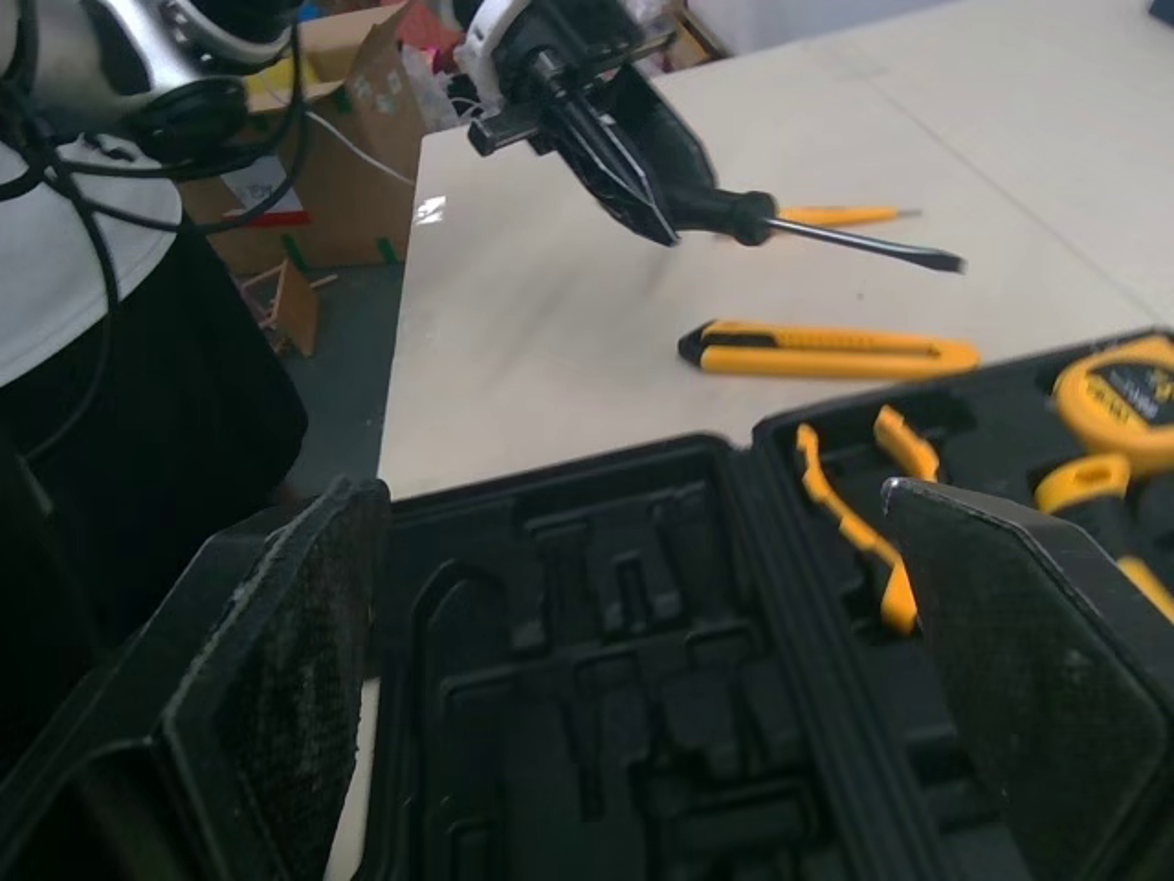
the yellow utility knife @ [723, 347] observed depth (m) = 0.364
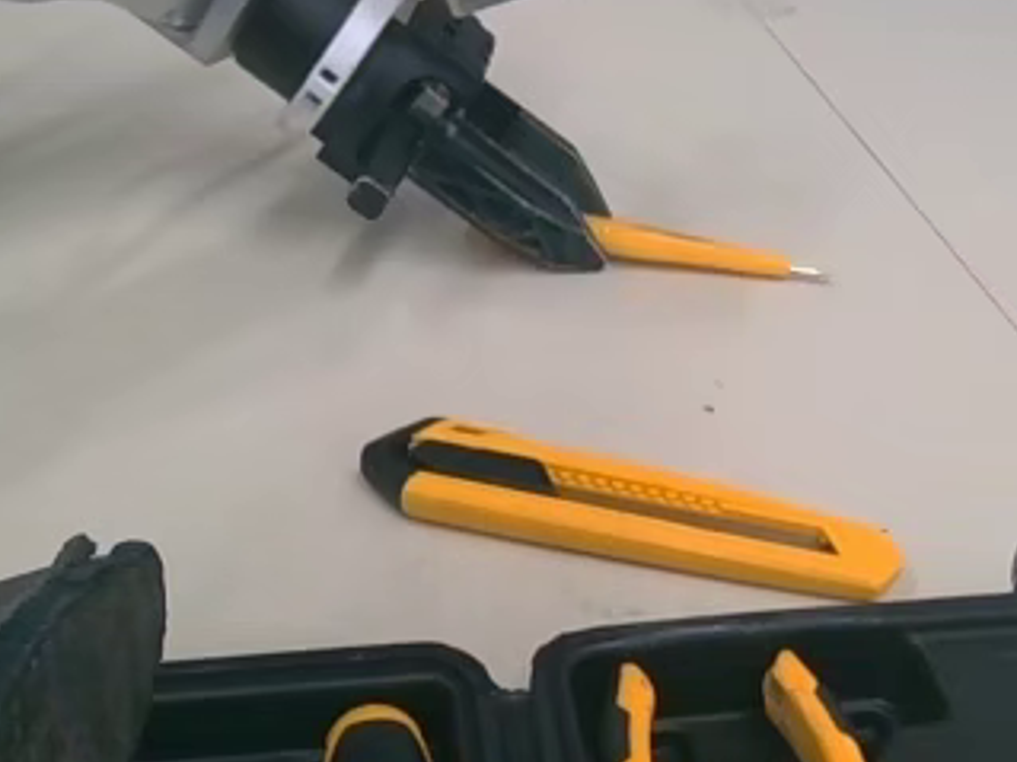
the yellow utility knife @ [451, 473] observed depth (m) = 0.329
